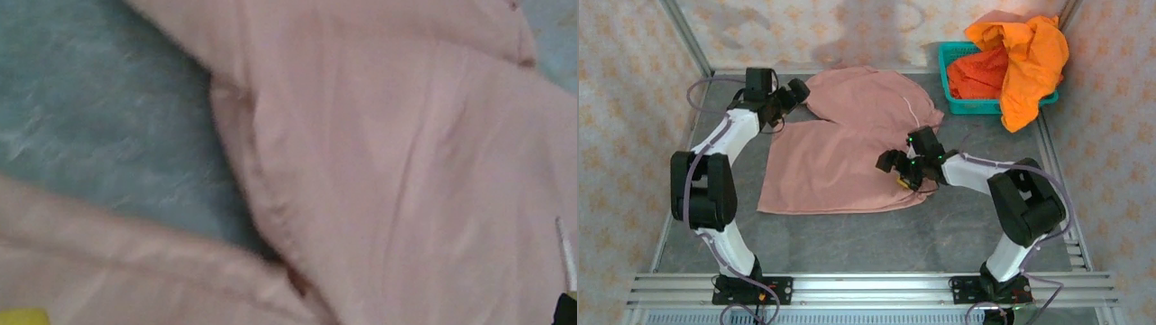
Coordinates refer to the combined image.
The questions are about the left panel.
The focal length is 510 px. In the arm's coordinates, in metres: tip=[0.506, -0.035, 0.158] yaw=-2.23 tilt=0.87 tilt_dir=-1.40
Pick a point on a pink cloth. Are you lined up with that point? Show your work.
Pink cloth: at (402, 157)
Going straight down, the gripper lands at: (95, 264)
Offset right in the picture: about 0.174 m
Offset up in the picture: about 0.050 m
Picture right, in the arm's axes = (cos(yaw), sin(yaw)) = (cos(-2.23), sin(-2.23)) = (-0.612, -0.790)
Picture up, in the arm's axes = (-sin(yaw), cos(yaw)) = (0.790, -0.612)
Move = offset right * picture right + offset up * picture up = 0.174 * (-0.612, -0.790) + 0.050 * (0.790, -0.612) = (-0.067, -0.168) m
New position = tip + move = (0.506, -0.035) + (-0.067, -0.168) = (0.439, -0.203) m
Length of the move = sqrt((-0.067)^2 + (-0.168)^2) = 0.181 m
Lined up (within 0.02 m)? 0.181 >= 0.02, so no
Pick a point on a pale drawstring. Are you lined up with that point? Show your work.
Pale drawstring: at (567, 253)
Going straight down, the gripper lands at: (95, 264)
Offset right in the picture: about 0.335 m
Offset up in the picture: about -0.016 m, ignoring height (the point only appears above the landing spot because of the viewpoint)
Picture right, in the arm's axes = (cos(yaw), sin(yaw)) = (cos(-2.23), sin(-2.23)) = (-0.612, -0.790)
Picture up, in the arm's axes = (-sin(yaw), cos(yaw)) = (0.790, -0.612)
Move = offset right * picture right + offset up * picture up = 0.335 * (-0.612, -0.790) + (-0.016) * (0.790, -0.612) = (-0.218, -0.255) m
New position = tip + move = (0.506, -0.035) + (-0.218, -0.255) = (0.288, -0.290) m
Length of the move = sqrt((-0.218)^2 + (-0.255)^2) = 0.335 m
Lined up (within 0.02 m)? 0.335 >= 0.02, so no
